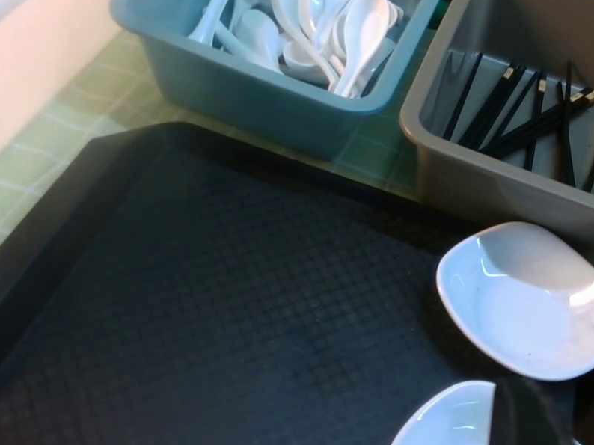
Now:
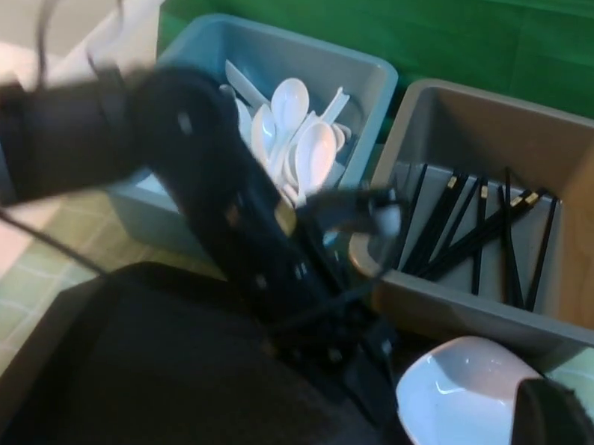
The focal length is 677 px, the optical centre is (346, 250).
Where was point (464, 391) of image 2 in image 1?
[510, 278]
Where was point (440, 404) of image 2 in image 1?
[483, 287]
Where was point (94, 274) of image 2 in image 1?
[127, 128]
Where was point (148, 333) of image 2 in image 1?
[180, 193]
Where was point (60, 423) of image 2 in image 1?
[87, 270]
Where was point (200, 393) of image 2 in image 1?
[232, 255]
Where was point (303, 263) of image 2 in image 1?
moved
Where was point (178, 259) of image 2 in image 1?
[214, 124]
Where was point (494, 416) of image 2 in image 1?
[538, 304]
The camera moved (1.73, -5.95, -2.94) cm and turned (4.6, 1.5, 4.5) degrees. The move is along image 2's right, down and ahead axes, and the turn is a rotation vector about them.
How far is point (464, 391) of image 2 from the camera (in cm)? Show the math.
Match in image 1: (510, 278)
Lens distortion: small
Without the rotation = (510, 278) rotated by (-4.6, -1.5, -4.5) degrees = (496, 320)
Disparity in y = 320 - 391 = -71 px
Pixels from centre = 320 - 250 = 70 px
Depth = (focal length × move down - pixels from centre × move ahead) / disparity = (677 × (-5.95) - 70 × (-2.94)) / (-71) = (-4028.15 - (-205.8)) / (-71) = -3822.35 / (-71) = 53.8 cm
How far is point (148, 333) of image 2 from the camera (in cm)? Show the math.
Match in image 1: (180, 193)
Lens distortion: small
Without the rotation = (180, 193) rotated by (-4.6, -1.5, -4.5) degrees = (160, 261)
Disparity in y = 261 - 333 = -72 px
Pixels from centre = 261 - 250 = 11 px
Depth = (focal length × move down - pixels from centre × move ahead) / disparity = (677 × (-5.95) - 11 × (-2.94)) / (-72) = (-4028.15 - (-32.34)) / (-72) = -3995.81 / (-72) = 55.5 cm
